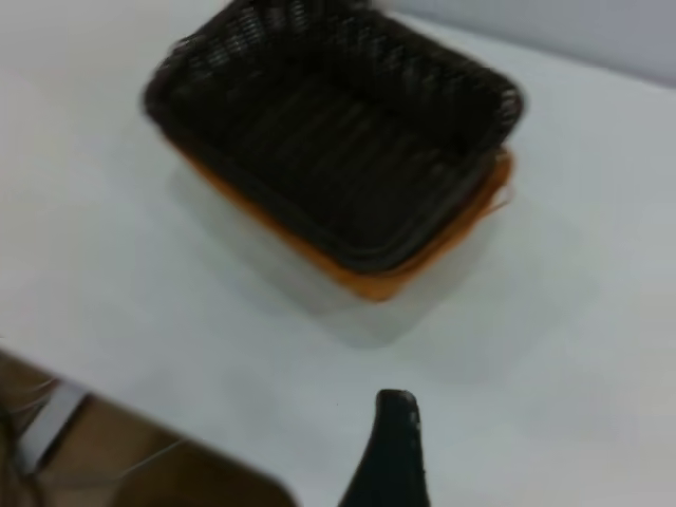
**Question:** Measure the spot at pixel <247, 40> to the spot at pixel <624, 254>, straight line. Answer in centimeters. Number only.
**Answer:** 42.1

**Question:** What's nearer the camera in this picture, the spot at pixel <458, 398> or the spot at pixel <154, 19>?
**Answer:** spot at pixel <458, 398>

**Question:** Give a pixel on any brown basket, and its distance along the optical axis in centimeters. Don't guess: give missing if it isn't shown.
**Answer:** <370, 280>, 51.0 cm

